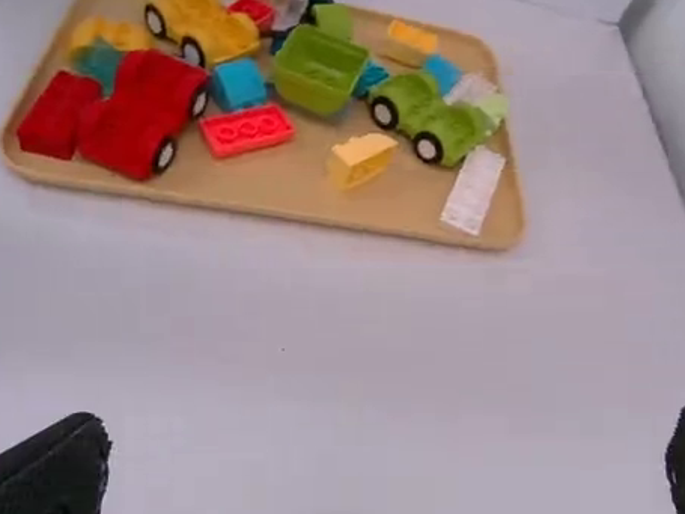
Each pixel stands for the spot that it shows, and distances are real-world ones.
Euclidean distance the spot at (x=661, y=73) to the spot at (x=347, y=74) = 391 millimetres
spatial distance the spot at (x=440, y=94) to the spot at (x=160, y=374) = 325 millimetres
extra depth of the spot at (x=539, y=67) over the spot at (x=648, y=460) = 229 millimetres
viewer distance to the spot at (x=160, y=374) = 347 millimetres
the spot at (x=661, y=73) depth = 631 millimetres
